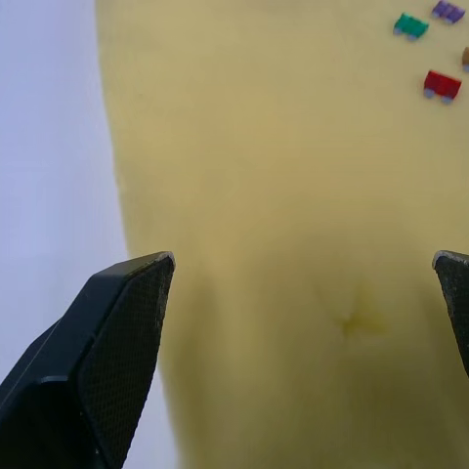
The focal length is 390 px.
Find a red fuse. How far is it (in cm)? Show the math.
Location: (438, 83)
Edges: (425, 82), (456, 93)
Size in pixels = √((456 − 425)² + (93 − 82)²) = 33 px
True size ≈ 1.8 cm
Depth = focal length × true size / size in pixels = 390 × 1.8 / 33 = 21.3 cm
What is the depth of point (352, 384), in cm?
10.4
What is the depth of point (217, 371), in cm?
10.9
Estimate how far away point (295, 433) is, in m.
0.099
